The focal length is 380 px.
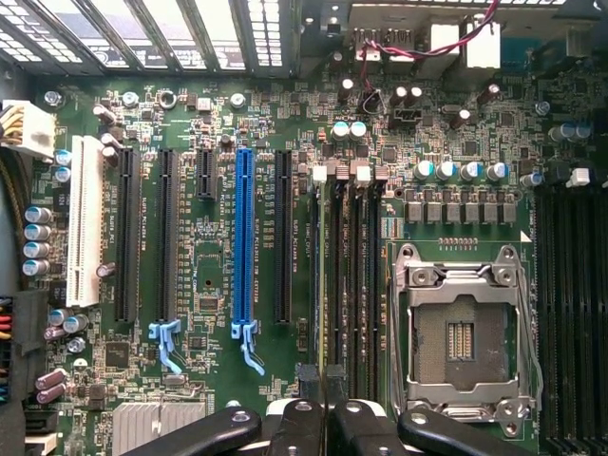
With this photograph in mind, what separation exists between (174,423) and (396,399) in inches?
4.58

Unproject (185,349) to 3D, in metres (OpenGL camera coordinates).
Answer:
(-0.063, -0.062, -0.198)

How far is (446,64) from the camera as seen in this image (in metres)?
0.192

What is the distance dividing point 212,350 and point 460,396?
13.4 centimetres

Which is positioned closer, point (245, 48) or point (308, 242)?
point (245, 48)

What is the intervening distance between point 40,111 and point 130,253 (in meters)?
0.085

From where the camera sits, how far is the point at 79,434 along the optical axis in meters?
0.194

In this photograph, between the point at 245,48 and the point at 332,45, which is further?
the point at 332,45

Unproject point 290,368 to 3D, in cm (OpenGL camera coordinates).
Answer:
(-0.7, -7.3, -20.0)

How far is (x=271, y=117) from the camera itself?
206 mm

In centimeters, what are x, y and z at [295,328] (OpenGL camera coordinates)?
(-0.4, -5.1, -20.1)

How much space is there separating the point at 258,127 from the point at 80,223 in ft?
0.345

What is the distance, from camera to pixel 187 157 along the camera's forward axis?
0.204 metres

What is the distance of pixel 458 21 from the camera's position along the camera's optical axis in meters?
0.181

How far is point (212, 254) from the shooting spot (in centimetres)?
20.2

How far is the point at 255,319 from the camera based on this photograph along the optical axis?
200mm

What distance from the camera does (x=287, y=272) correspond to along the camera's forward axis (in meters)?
0.197

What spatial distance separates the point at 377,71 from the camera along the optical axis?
205mm

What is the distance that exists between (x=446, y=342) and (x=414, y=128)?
118 millimetres

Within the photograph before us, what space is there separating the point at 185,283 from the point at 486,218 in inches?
6.54
